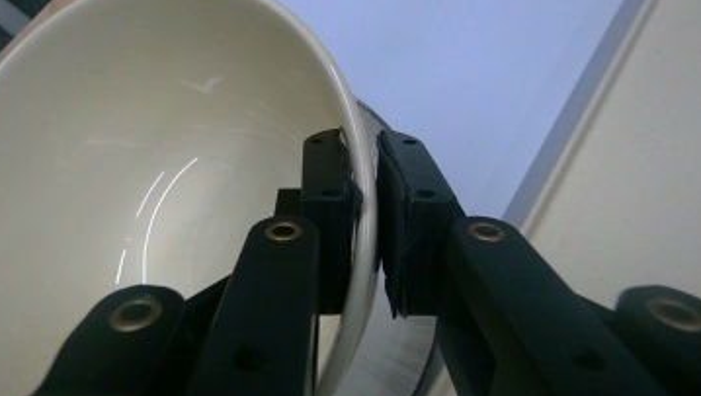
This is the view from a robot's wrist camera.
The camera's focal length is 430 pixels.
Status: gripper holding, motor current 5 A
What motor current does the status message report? 5 A
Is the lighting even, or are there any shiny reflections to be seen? There are bright, curved reflections on the glossy cream surface at the left.
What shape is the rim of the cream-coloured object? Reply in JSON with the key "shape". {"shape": "round"}
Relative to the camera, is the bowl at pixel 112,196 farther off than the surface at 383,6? No.
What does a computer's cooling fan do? It moves air over hot parts such as the processor so they don't overheat.
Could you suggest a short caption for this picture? Gripper holding a bowl's rim
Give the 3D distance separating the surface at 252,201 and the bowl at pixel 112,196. 5.8 centimeters.
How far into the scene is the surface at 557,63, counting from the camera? 21.7 centimeters.
